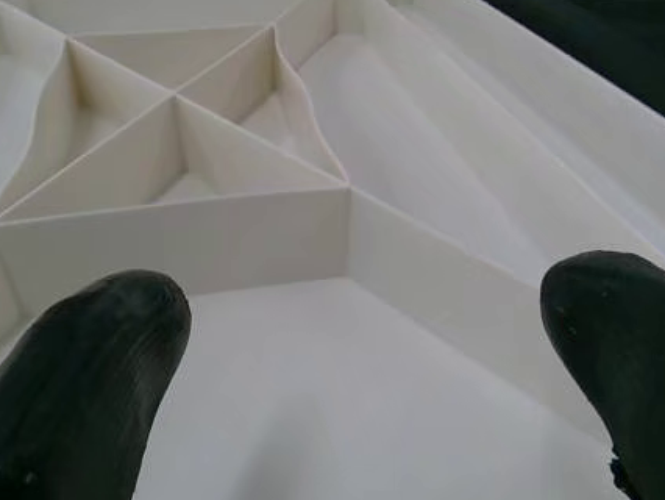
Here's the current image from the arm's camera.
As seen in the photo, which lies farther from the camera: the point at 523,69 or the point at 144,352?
the point at 523,69

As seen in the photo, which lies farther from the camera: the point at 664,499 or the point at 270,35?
the point at 270,35

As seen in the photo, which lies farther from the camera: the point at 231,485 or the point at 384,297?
the point at 384,297

